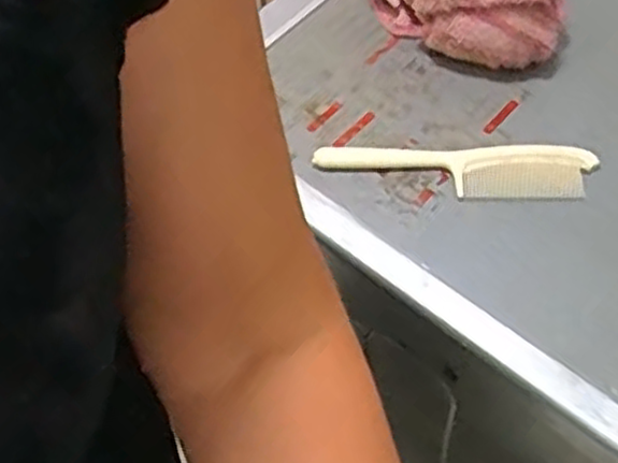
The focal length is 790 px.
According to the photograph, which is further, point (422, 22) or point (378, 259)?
point (422, 22)

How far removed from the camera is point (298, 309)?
30.0 cm

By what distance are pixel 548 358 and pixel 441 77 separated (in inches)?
9.45

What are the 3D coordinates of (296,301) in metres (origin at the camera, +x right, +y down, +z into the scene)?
(-0.005, 0.026, 0.299)

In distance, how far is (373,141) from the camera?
0.577 m

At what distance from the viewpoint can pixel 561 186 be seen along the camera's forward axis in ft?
1.803

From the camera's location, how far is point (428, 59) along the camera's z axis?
61.3cm

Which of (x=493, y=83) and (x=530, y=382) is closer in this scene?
(x=530, y=382)

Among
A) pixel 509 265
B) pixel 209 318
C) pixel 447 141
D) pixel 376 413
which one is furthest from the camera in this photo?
pixel 447 141

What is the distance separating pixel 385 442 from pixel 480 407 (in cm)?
23.1

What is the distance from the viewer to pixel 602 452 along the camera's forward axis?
45.1cm

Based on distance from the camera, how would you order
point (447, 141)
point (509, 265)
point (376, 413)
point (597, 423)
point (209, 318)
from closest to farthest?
point (209, 318) < point (376, 413) < point (597, 423) < point (509, 265) < point (447, 141)

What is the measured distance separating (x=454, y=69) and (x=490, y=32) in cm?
4.2

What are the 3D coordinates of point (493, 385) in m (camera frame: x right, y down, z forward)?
(0.117, 0.097, 0.496)

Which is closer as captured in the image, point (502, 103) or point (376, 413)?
point (376, 413)

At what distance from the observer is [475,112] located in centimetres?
58.0

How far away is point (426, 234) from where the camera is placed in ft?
1.743

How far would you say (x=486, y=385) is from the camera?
506 millimetres

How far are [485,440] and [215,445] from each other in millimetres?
313

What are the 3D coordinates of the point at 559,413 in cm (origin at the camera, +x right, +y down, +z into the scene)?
(14.7, 10.6, 46.1)

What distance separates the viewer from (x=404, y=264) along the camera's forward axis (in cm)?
51.6

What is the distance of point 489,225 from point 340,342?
0.244 m

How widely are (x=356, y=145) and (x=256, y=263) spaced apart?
30.5 cm
